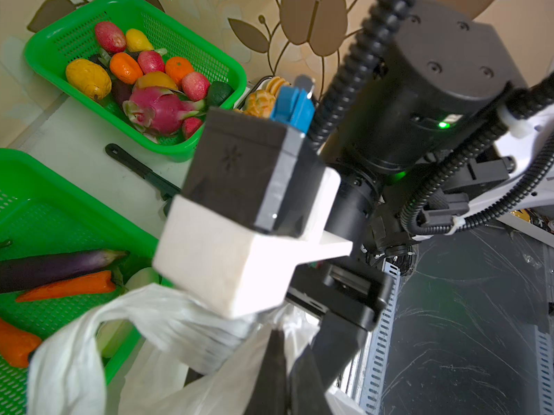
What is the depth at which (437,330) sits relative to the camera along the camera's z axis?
0.467 m

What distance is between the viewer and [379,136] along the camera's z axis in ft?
0.405

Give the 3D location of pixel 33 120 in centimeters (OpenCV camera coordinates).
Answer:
(-51.8, -17.4, 52.2)

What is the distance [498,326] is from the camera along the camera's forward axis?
484mm

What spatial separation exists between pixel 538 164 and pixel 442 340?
0.448 metres

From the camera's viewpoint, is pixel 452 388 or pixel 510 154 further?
pixel 452 388

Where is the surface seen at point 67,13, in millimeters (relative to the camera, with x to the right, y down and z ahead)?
(-441, -383, 513)

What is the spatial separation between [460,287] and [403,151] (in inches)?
21.75

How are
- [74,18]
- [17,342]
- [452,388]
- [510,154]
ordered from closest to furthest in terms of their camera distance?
[510,154]
[17,342]
[452,388]
[74,18]

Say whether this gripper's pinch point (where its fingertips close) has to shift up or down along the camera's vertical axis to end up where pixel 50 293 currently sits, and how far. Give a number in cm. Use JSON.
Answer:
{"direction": "down", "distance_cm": 7.9}

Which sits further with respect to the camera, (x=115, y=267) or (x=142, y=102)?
(x=142, y=102)

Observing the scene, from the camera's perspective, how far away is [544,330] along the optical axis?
494 mm

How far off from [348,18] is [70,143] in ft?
2.051

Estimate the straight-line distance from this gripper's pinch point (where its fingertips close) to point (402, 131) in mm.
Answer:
106

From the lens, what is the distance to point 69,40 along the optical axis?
506 mm

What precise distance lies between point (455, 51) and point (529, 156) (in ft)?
0.433

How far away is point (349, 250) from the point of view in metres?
0.133

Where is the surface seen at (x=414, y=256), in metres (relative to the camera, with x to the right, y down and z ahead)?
(0.318, 0.105, 0.515)

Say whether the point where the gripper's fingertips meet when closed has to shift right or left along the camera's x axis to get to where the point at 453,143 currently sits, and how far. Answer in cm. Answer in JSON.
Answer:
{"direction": "right", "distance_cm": 8.9}

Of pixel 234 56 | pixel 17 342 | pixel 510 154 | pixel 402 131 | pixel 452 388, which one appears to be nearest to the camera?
pixel 402 131

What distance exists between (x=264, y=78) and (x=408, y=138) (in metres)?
0.605

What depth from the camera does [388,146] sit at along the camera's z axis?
0.124 meters

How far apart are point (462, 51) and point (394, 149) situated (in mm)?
46

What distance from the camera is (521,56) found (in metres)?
0.391

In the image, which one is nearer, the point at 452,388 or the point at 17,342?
the point at 17,342

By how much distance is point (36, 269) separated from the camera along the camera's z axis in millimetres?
384

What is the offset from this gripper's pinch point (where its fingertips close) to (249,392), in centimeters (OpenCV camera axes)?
(-1.5, 1.9, 0.0)
